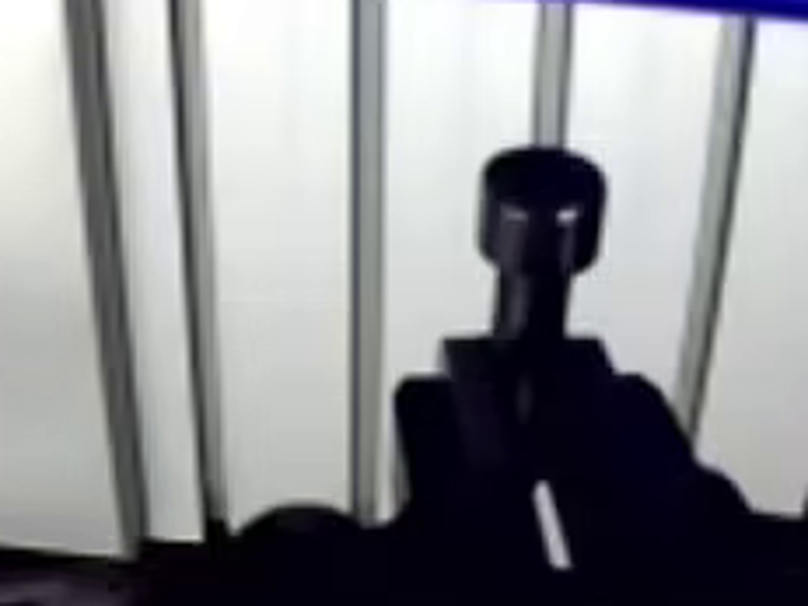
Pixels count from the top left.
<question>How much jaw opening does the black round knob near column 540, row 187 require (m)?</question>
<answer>0.014m</answer>
